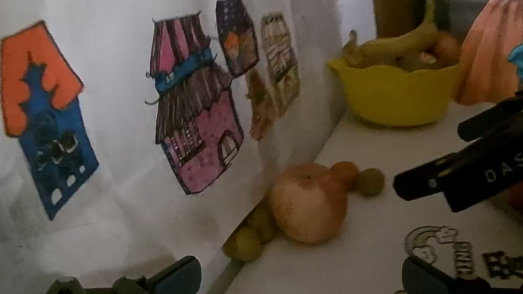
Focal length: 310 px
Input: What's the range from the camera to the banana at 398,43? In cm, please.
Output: 41.9cm
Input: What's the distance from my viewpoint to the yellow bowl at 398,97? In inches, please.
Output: 15.9in
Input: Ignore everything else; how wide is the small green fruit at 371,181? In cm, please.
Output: 2.8cm
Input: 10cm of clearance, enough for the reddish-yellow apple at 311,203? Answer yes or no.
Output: Yes
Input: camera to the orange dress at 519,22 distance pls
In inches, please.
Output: 22.5in
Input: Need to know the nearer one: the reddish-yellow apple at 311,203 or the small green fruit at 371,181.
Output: The reddish-yellow apple
